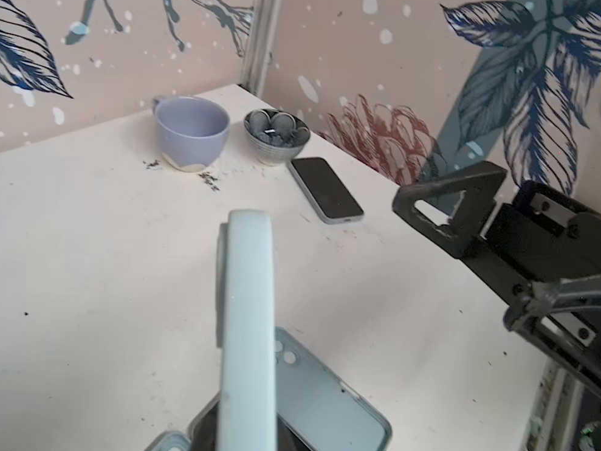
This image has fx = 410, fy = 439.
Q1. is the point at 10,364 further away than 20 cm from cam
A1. Yes.

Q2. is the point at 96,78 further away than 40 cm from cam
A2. Yes.

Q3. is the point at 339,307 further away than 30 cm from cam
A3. Yes.

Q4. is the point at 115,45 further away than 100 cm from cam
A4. No.

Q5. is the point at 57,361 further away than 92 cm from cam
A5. No.

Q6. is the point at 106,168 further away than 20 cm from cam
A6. Yes.

